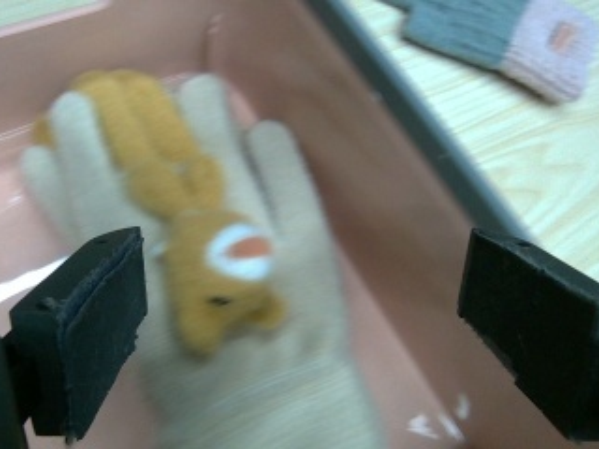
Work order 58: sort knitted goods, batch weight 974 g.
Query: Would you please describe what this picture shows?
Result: A blurry close-up shows a brown plush animal lying on a pale knitted glove inside a pinkish box, with black gripper jaws on either side and another knitted item on a light wood-grain surface outside.
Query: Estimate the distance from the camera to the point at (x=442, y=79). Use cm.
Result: 26
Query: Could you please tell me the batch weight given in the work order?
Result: 974 g
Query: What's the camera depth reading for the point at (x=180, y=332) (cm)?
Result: 14
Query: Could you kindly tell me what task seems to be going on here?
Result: The gripper seems to be picking up or placing a soft item in the box.
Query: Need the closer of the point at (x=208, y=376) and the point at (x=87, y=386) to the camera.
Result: point at (x=87, y=386)
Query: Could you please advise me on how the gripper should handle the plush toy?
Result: Close the jaws gently around its soft body and lift it slowly, so that it isn't squashed or pulled out of shape.
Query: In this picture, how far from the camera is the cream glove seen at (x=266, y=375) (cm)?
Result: 14
